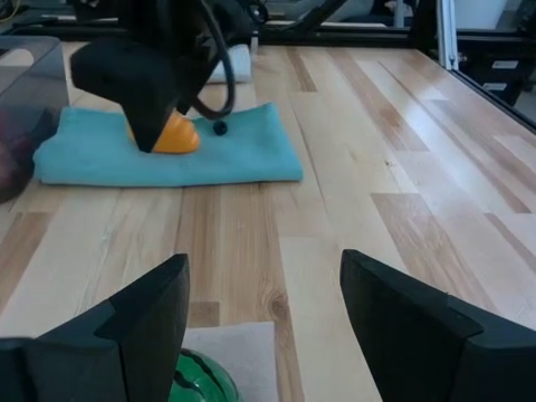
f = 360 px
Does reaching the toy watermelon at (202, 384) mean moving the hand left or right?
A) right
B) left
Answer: B
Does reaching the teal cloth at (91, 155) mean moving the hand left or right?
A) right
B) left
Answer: B
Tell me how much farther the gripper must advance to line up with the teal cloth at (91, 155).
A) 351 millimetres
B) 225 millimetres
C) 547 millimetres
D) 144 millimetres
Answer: B
